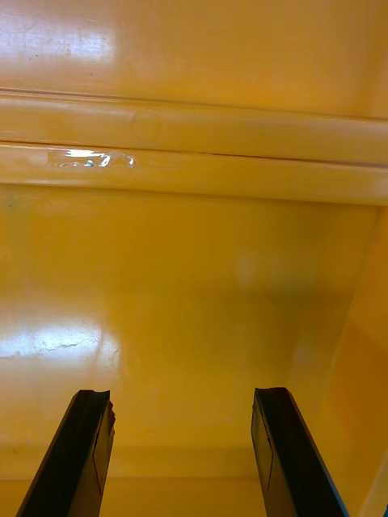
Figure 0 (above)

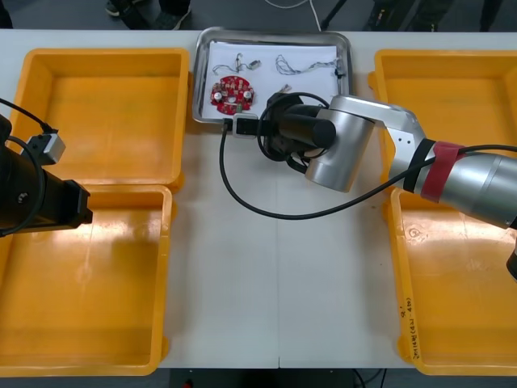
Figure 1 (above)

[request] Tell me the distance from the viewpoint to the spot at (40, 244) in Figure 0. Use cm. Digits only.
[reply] 19.1
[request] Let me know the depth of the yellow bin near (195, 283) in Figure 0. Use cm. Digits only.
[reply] 20.7
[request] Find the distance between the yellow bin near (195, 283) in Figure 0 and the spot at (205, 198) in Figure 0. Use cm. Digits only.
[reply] 5.6
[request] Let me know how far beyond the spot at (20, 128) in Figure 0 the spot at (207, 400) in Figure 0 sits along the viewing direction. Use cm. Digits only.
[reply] 12.9
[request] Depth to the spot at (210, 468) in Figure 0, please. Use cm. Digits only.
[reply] 27.9
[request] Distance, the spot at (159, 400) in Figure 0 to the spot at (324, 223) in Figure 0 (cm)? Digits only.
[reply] 17.6
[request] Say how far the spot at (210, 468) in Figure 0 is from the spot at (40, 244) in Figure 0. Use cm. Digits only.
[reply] 24.2
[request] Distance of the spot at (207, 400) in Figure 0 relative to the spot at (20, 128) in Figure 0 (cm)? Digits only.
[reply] 22.3
